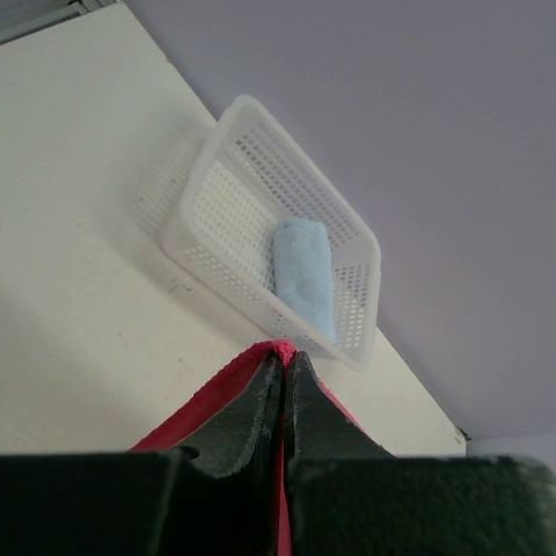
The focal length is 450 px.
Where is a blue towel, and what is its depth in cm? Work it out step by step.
Pixel: (302, 269)
Opposite edges: (276, 283), (331, 279)
Apparent span = sqrt((331 - 276)^2 + (283 - 279)^2) = 55 px
Actual span: about 8.1 cm
Depth = focal length * actual span / apparent span = 450 * 8.1 / 55 = 66.3 cm
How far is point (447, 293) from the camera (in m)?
0.825
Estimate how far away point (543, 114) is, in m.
0.572
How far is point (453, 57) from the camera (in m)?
0.560
